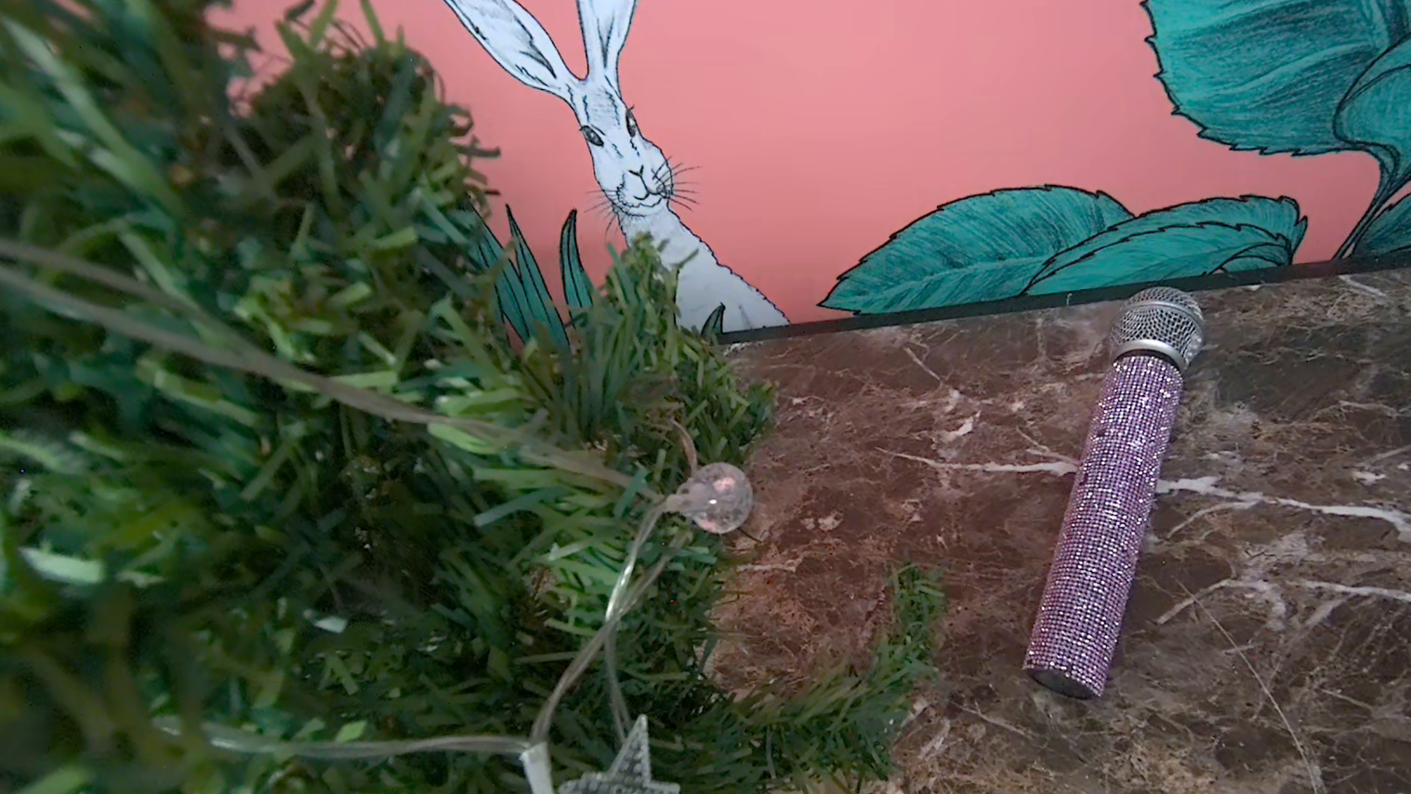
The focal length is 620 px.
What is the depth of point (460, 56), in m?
0.444
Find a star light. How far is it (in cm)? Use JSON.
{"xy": [619, 791], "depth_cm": 12.0}
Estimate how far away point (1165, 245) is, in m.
0.448
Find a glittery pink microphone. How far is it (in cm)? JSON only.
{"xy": [1106, 506], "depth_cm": 32.2}
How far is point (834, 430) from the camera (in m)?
0.457
